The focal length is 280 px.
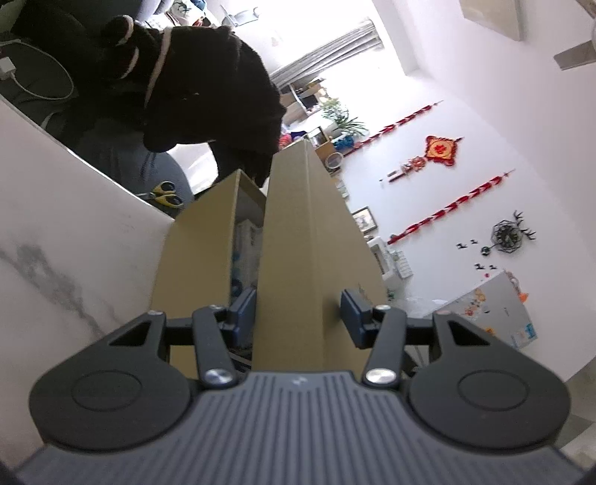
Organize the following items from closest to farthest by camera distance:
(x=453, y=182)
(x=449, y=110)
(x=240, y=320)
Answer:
(x=240, y=320)
(x=453, y=182)
(x=449, y=110)

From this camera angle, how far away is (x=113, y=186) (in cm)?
24.4

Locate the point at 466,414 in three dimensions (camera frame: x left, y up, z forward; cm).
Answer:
(-3.6, -3.9, 4.2)

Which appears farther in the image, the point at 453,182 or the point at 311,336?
the point at 453,182

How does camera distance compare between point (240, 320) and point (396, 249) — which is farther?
point (396, 249)

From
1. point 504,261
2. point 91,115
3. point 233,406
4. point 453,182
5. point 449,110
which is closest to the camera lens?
point 233,406

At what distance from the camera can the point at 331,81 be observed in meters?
4.155

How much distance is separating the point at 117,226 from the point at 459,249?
2367 mm

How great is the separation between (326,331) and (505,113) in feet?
9.809

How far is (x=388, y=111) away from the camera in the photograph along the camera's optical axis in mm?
3183

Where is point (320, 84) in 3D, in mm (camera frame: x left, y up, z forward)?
(-339, 2506, 4214)

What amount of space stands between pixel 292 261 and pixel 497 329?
164.0cm

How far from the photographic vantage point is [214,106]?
669mm

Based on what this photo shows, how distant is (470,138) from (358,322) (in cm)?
310.5

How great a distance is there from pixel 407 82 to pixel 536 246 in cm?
279.4

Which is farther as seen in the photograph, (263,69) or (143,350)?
(263,69)

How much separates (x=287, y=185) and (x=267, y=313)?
0.101 metres

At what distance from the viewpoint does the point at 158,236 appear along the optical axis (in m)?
0.282

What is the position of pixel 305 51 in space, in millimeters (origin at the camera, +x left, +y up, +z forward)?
(-83, 2908, 3778)

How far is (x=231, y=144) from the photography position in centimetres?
80.1

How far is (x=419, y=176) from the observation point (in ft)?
8.415

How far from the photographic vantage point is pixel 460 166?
236.6 centimetres

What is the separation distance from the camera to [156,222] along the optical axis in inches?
11.29
